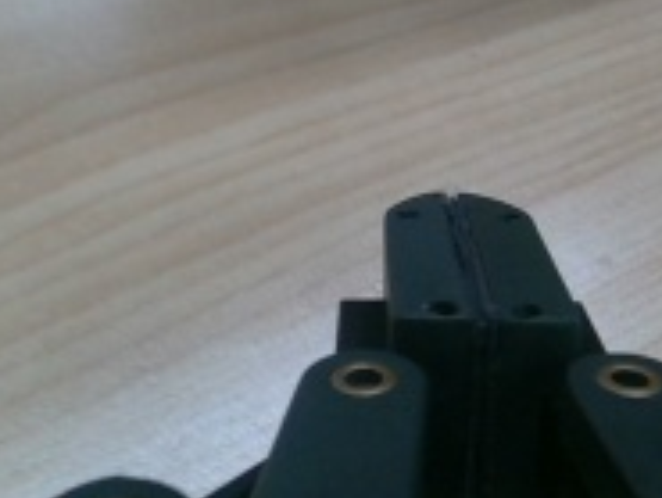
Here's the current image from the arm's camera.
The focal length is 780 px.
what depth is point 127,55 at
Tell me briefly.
It's about 19.4 centimeters away.
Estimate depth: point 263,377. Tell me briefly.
It's 14.7 centimeters away.
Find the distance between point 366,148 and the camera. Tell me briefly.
The camera is 18.6 centimeters from point 366,148.
